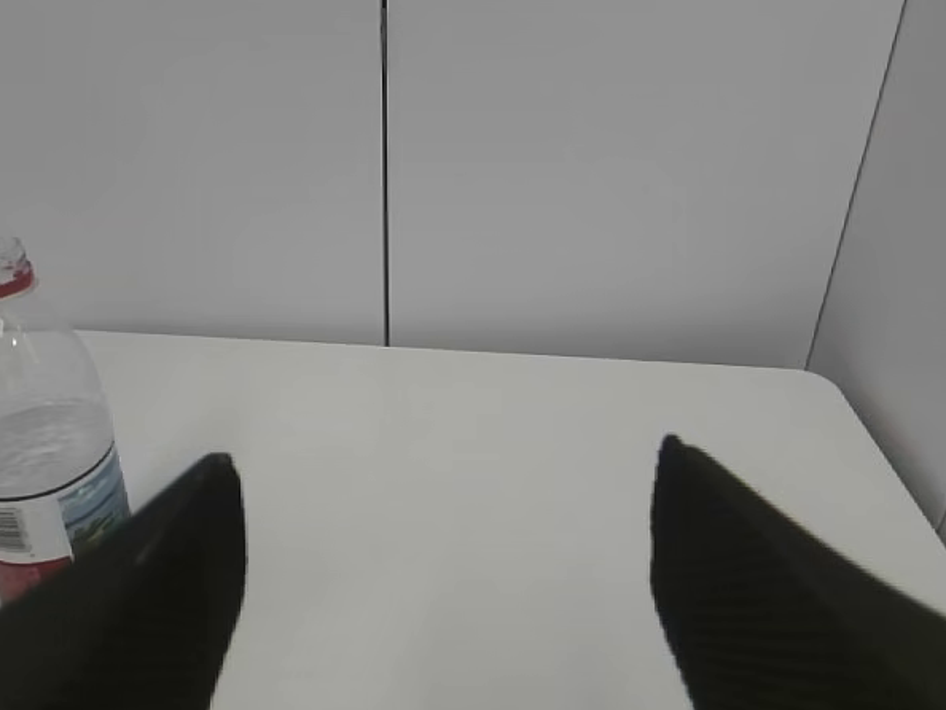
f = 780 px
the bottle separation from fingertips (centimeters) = 27.6
